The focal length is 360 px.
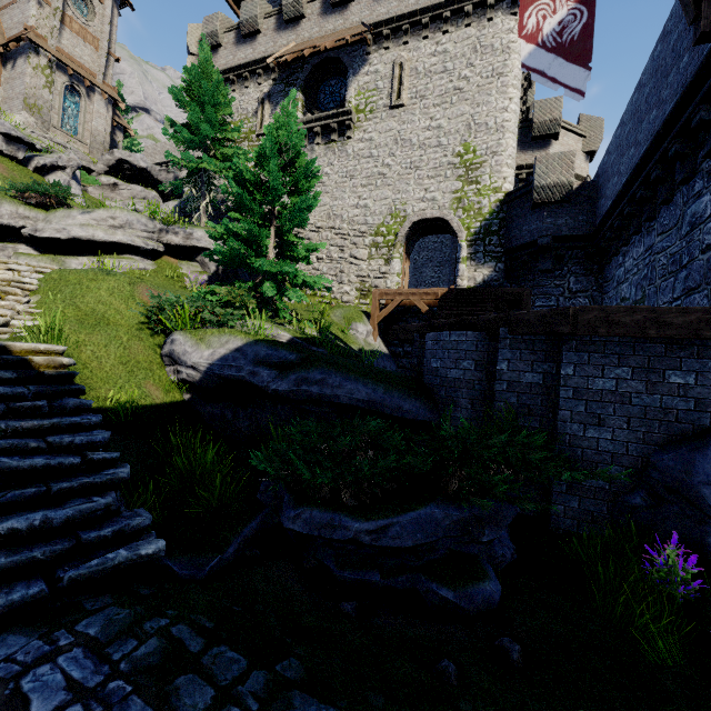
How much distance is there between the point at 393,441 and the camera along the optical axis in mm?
5168

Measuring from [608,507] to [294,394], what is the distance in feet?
18.1

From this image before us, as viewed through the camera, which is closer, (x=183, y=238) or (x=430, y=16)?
(x=183, y=238)

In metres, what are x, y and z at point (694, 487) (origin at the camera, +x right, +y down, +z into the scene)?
(4.50, 1.74, 4.71)

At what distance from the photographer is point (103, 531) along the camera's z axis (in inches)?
143

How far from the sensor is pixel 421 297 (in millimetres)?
14422

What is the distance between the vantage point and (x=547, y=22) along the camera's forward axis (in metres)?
5.72

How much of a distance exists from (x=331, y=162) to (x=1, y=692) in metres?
21.3

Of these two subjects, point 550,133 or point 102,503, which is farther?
point 550,133

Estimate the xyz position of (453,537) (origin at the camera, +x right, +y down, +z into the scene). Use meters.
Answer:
(1.26, 2.33, 4.56)

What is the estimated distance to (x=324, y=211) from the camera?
63.8 ft

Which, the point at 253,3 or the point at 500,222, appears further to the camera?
the point at 253,3

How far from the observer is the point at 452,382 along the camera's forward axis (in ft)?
23.2

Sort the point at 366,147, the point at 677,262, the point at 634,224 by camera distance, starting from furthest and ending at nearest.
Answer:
the point at 366,147, the point at 634,224, the point at 677,262

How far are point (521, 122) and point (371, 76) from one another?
8.64 metres

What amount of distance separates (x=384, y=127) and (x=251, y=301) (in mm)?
13975

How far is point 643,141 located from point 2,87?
40.8 metres

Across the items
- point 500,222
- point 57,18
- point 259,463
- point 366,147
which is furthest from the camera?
point 57,18

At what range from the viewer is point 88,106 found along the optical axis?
96.2ft

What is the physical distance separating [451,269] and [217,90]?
54.3 ft

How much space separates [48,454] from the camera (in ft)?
13.3

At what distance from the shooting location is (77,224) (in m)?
12.1

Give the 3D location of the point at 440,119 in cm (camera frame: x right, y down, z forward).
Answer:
(411, -1142, 1720)
